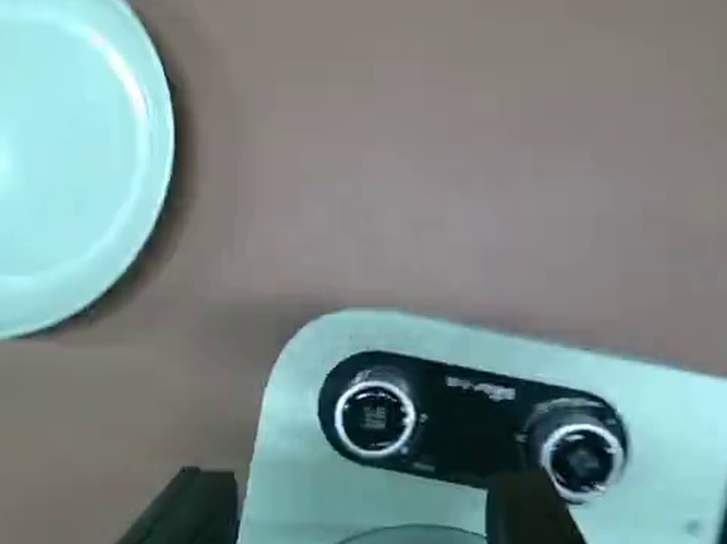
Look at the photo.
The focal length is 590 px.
Can you tell how far the point at (631, 66) is from the camera?
302 mm
Can you tell how far the point at (580, 251) is from the camera?
303 mm
Can you tell how far the point at (680, 488) is from the camera?
243 mm
Can you tell how far the point at (634, 158) is from the camera?
301 mm
Can you tell how far the point at (624, 380) is from the camera?
246 mm
Can you tell how far the point at (680, 110) is from the camera?
299 mm
Guess how far the point at (411, 53) is from the lens.
312 mm
